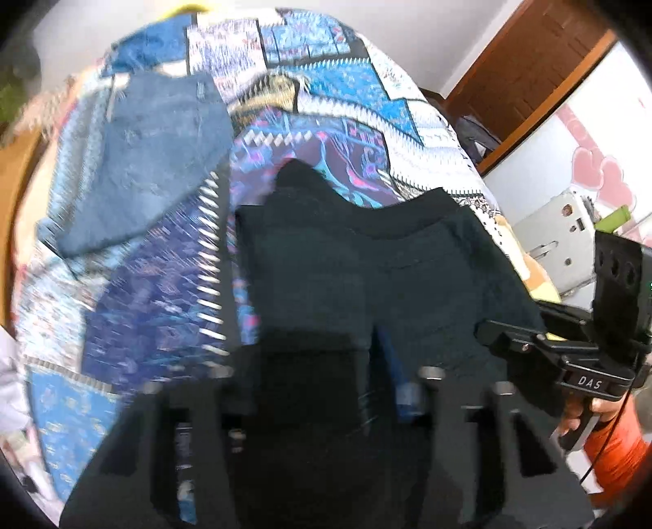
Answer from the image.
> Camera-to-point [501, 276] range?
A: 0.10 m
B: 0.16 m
B: 0.16 m
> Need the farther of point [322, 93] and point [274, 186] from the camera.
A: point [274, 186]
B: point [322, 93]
B: point [322, 93]
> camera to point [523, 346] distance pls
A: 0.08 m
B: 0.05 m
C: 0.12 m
C: 0.12 m
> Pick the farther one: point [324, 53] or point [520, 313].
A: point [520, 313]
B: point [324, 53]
B: point [324, 53]
